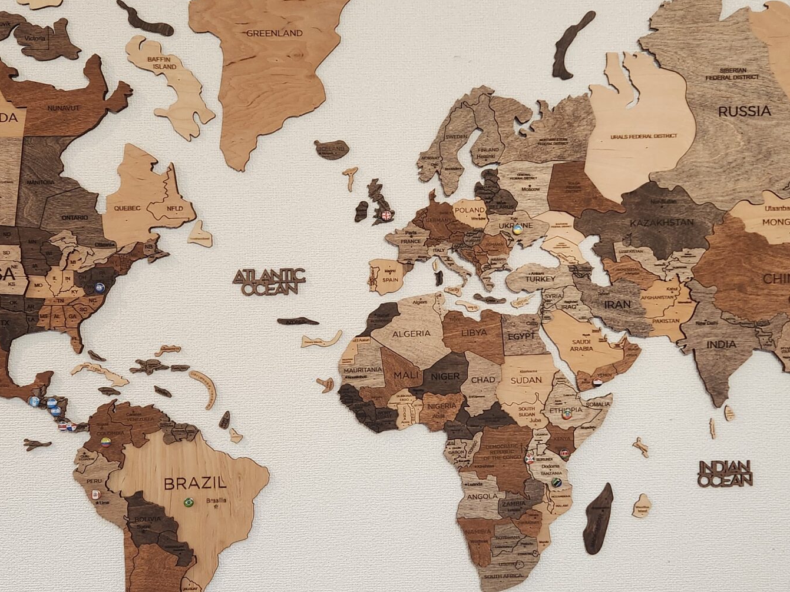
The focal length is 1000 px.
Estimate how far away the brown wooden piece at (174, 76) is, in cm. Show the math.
Endpoints: (140, 35), (191, 139)
Real span ≈ 12.9 cm
Span in the image = √((191 − 140)² + (139 − 35)²) = 116 px
Depth = focal length × real span / span in the image = 1000 × 12.9 / 116 = 111.2 cm
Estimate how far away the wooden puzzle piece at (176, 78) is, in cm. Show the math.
Endpoints: (139, 36), (190, 140)
Real span ≈ 12.9 cm
Span in the image = √((190 − 139)² + (140 − 36)²) = 116 px
Depth = focal length × real span / span in the image = 1000 × 12.9 / 116 = 111.2 cm
